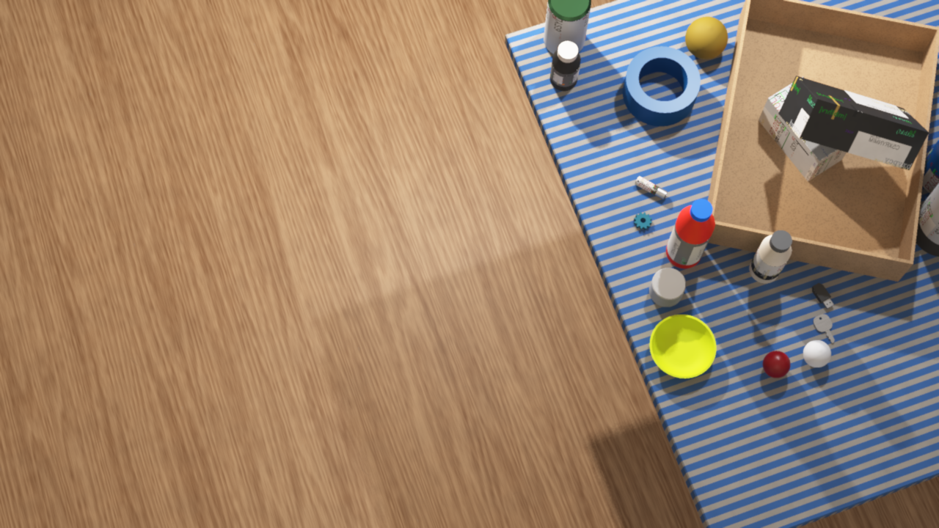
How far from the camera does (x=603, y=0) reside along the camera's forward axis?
3.189 metres

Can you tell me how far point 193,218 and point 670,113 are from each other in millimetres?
1199

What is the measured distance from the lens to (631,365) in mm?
2895

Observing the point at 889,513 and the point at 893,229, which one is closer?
the point at 893,229

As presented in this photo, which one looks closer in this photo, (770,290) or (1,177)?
(770,290)

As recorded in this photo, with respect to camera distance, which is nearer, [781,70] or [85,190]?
[781,70]

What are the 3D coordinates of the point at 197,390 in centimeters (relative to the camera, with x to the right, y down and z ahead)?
(-54.3, 25.3, 286.8)

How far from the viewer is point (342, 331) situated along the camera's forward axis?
9.562 ft

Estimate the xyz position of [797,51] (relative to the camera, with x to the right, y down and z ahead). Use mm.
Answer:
(523, -338, 2286)

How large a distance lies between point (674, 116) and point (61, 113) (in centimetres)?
147.3

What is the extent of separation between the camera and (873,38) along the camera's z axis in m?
2.281

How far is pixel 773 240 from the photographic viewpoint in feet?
6.711

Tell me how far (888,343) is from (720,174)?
1.152 feet

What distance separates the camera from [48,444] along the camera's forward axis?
9.277 ft

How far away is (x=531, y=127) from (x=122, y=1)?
0.949 m

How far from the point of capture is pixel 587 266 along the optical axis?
2968mm

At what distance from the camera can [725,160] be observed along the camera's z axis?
2.218 metres
